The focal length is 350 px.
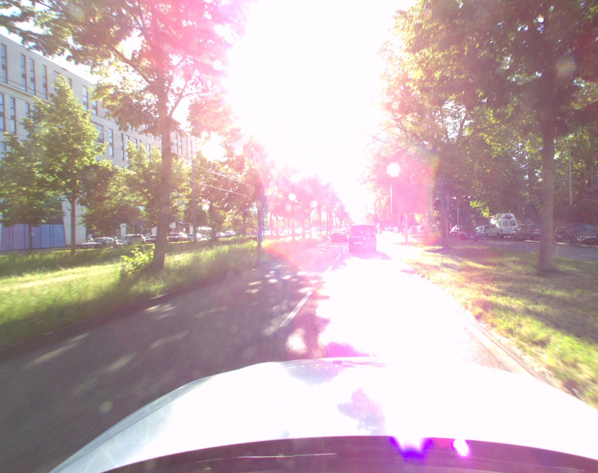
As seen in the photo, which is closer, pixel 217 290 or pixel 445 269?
pixel 217 290

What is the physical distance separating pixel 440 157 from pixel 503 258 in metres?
8.14

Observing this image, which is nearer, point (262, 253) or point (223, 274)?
point (223, 274)

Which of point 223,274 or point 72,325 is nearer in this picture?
point 72,325

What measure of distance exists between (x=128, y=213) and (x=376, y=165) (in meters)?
29.9

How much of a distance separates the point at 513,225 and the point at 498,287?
31325mm

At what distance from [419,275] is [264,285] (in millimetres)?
4716

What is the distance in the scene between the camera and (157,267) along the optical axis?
1052 centimetres

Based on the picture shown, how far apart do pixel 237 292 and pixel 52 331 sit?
3819mm

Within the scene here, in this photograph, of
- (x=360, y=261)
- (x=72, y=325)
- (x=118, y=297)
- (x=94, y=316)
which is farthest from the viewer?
(x=360, y=261)

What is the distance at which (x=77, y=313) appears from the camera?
6238mm

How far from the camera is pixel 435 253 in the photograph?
16.4m

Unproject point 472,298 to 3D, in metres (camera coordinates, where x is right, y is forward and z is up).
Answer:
(3.36, 6.23, -1.18)

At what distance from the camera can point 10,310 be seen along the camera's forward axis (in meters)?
6.69

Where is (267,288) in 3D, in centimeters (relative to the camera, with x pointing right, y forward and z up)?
(-74, 931, -133)

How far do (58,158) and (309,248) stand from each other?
15.6 metres

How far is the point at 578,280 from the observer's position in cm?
706

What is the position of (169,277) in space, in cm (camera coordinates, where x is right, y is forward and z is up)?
(-328, 981, -104)

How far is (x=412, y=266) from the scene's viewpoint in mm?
12650

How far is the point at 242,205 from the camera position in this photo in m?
51.4

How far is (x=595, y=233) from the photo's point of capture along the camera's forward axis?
729 inches

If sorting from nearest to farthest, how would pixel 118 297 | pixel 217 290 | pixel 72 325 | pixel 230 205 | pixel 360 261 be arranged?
1. pixel 72 325
2. pixel 118 297
3. pixel 217 290
4. pixel 360 261
5. pixel 230 205

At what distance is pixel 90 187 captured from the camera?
76.4ft
